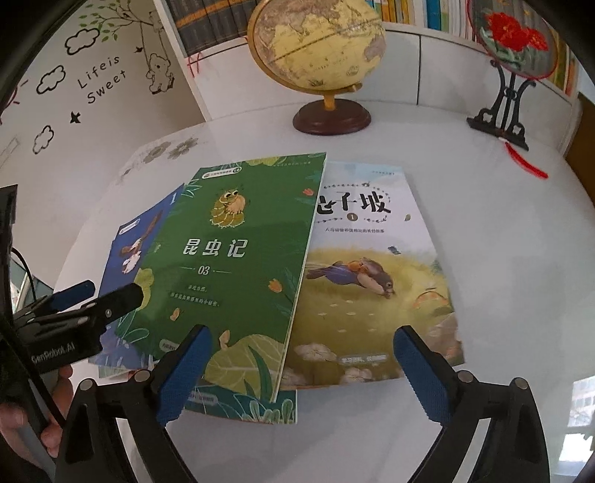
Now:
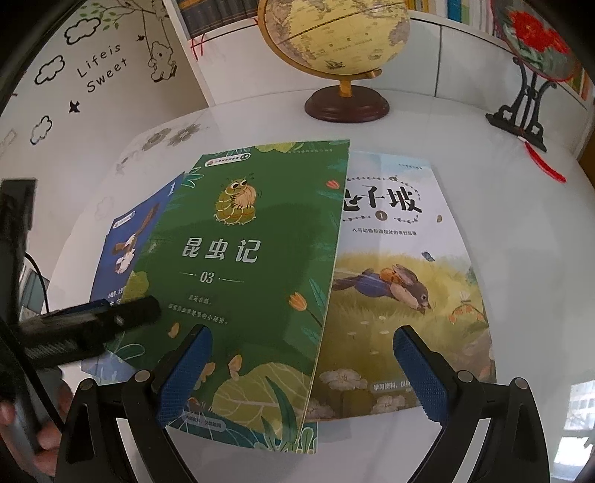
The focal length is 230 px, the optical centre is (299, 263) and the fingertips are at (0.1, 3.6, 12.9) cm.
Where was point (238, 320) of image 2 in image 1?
[228, 303]
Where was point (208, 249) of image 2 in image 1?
[204, 248]
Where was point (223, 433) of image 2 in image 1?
[215, 407]
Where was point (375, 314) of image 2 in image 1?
[343, 298]
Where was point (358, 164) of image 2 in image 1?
[334, 173]
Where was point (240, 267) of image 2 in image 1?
[231, 261]
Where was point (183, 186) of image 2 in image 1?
[183, 196]
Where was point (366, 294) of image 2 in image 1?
[335, 282]
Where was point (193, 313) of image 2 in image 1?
[191, 299]
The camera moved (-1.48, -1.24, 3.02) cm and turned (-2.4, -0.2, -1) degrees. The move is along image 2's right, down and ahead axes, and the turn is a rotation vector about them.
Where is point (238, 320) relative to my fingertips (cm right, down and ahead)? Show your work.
Same point in image 1: (228, 303)
Lens distortion: small
Corrected for the turn = (228, 303) rotated by (2.4, 0.2, 1) degrees = (229, 292)
Parallax in y = 292 − 320 = -28 px
Pixels from centre = 292 − 263 = 29 px
Depth = (focal length × move down − pixels from centre × move ahead) / parallax = (230 × (-1.24) − 29 × 3.02) / (-28) = (-285.2 − 87.58) / (-28) = -372.78 / (-28) = 13.3 cm
Right of the camera ≈ -3.8 cm
Down from the camera ≈ 3.5 cm
From the fingertips = (right, down, depth) − fingertips = (-3.8, 3.5, 13.3) − (0.1, 3.6, 12.9) = (-3.9, -0.1, 0.4) cm
Between the fingers? maybe
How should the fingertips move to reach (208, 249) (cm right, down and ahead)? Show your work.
Same point in image 1: (204, 248)
Lens distortion: too large to triangulate
Depth by eye ≈ 15.4 cm
Right of the camera ≈ -6.5 cm
Down from the camera ≈ -1.0 cm
From the fingertips = (right, down, depth) − fingertips = (-6.5, -1.0, 15.4) − (0.1, 3.6, 12.9) = (-6.6, -4.6, 2.5) cm
Between the fingers? no
